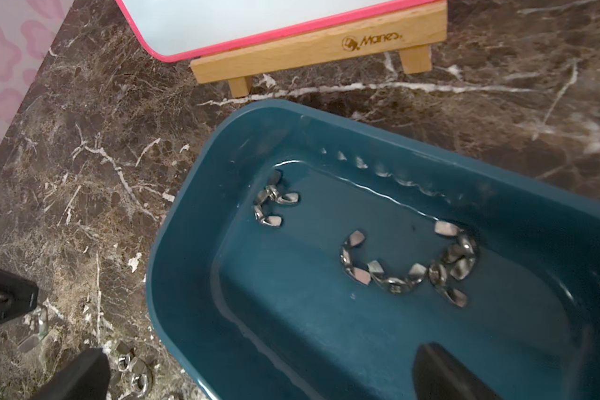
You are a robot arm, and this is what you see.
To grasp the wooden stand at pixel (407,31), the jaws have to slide right.
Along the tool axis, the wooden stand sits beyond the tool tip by 152 millimeters.
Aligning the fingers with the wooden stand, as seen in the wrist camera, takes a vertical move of 81 millimeters up.
